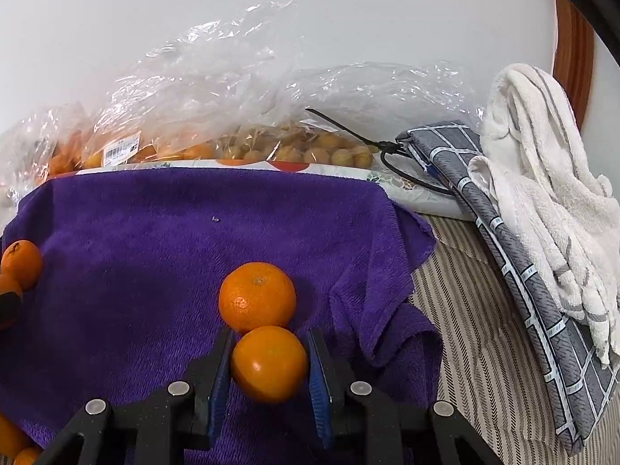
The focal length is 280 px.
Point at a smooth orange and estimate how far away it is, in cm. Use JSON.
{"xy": [267, 362], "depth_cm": 9.4}
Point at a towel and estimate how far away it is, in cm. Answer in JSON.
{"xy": [140, 250], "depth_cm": 19.3}
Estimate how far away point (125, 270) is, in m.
0.179
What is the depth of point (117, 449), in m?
0.057
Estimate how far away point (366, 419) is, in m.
0.063
